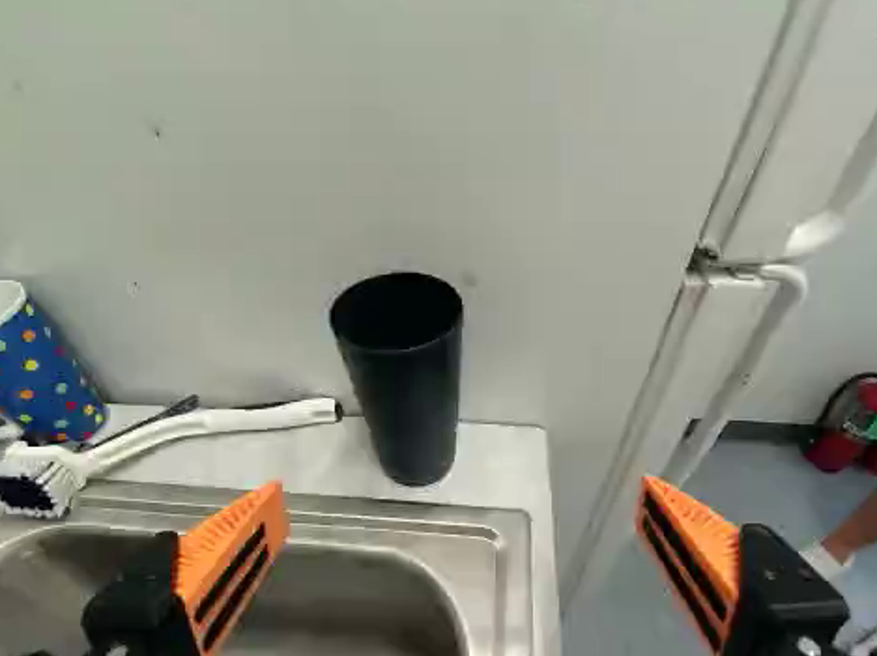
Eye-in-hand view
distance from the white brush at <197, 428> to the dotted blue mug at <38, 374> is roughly thirteen centimetres
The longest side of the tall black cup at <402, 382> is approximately eighteen centimetres.
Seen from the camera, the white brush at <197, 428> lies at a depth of forty-three centimetres.
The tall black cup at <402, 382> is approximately seven centimetres in width.
